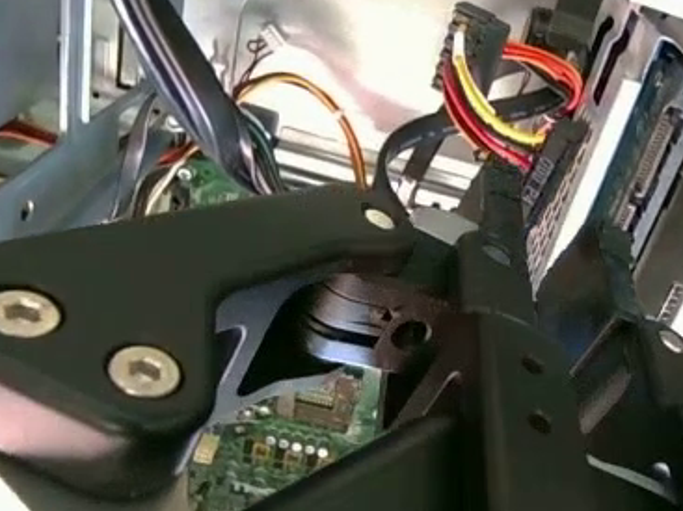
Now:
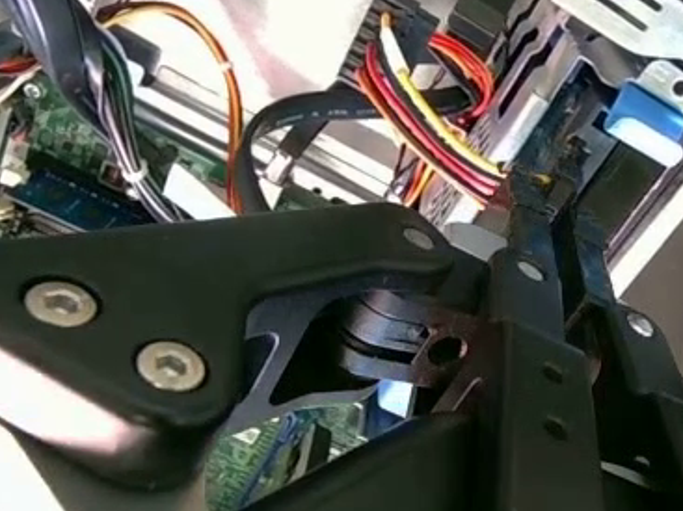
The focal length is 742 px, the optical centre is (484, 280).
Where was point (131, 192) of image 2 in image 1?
hidden
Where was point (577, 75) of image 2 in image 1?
[660, 53]
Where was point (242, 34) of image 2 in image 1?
[343, 82]
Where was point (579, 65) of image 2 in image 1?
[661, 45]
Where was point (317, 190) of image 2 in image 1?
[437, 204]
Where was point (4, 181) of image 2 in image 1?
hidden
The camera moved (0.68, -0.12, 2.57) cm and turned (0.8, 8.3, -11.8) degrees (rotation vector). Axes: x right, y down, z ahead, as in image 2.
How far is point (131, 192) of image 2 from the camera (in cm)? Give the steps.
In image 1: hidden, so can't triangulate
Depth by eye ≈ 29.8 cm
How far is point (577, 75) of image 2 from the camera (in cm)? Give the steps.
In image 1: (660, 53)
Lens distortion: small
With the camera's turn undone = (660, 53) rotated by (-0.8, -8.3, 11.8) degrees = (590, 99)
Parallax in y = 99 - 75 = 24 px
Pixels from centre = 99 - 280 = -181 px
Depth = (focal length × move down - pixels from centre × move ahead) / parallax = (742 × (-0.12) - (-181) × 2.57) / 24 = (-89.04 - (-465.17)) / 24 = 376.13 / 24 = 15.7 cm
